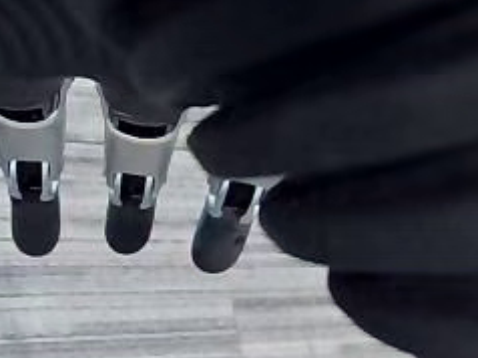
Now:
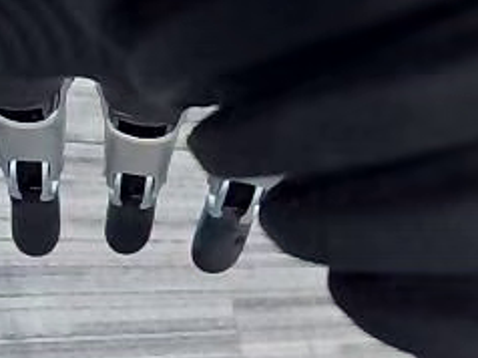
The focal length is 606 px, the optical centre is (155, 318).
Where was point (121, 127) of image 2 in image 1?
on the gripper
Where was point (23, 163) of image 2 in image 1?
on the gripper
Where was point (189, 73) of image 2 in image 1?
on the gripper
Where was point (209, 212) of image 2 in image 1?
on the gripper
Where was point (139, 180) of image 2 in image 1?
on the gripper
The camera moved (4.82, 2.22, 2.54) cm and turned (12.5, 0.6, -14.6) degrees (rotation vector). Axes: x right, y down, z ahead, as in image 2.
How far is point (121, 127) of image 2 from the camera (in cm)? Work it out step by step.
Same point in image 1: it moves with the camera, so can't triangulate
Depth ≈ 15.4 cm
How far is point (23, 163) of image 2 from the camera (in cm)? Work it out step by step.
Same point in image 1: it moves with the camera, so can't triangulate
Depth ≈ 16.4 cm
